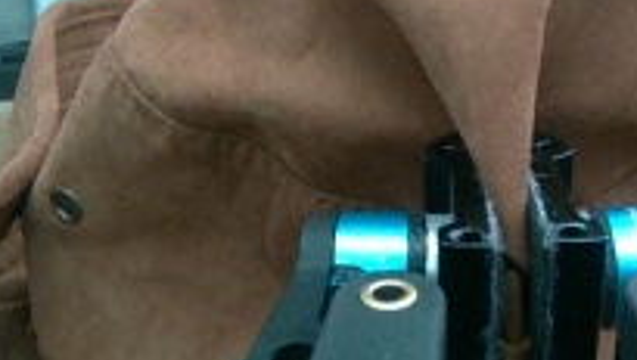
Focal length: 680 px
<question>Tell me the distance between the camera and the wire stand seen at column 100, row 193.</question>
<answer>no wire stand visible</answer>
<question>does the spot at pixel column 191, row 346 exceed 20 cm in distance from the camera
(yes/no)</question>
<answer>no</answer>
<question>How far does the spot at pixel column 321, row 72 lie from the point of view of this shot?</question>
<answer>13.2 cm</answer>
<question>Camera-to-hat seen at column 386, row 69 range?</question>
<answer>12.7 cm</answer>
